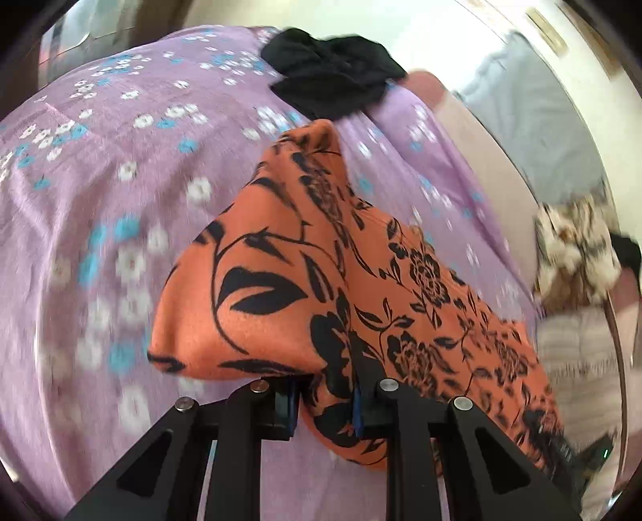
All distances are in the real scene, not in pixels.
distance from point (466, 210) to point (287, 461) is roughly 59.3 cm
distance from point (397, 452) to point (162, 377) is roughly 13.3 cm
distance from point (248, 98) to point (431, 98) is roughly 40.3 cm
In this image, the depth of point (248, 98) is roughly 28.2 cm.
Point (431, 98) and point (363, 427) differ in depth, and the closer of them is point (363, 427).
Of point (466, 210) and point (162, 377), the shallower in depth is point (162, 377).
